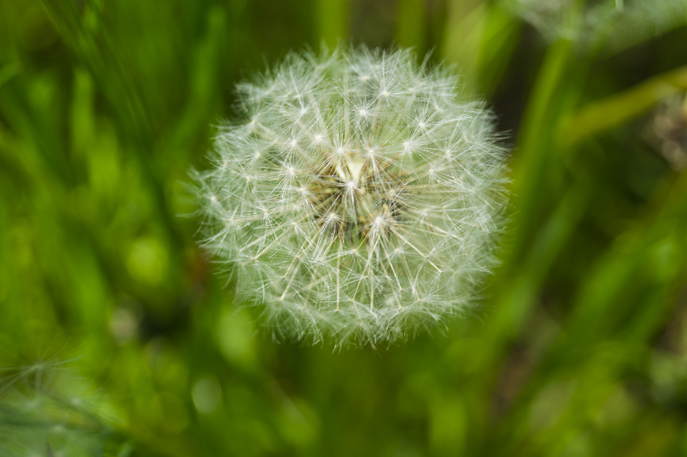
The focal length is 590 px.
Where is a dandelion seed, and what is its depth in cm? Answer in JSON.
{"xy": [356, 196], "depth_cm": 8.1}
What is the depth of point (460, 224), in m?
0.08
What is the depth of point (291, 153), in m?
0.08
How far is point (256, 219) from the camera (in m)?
0.08
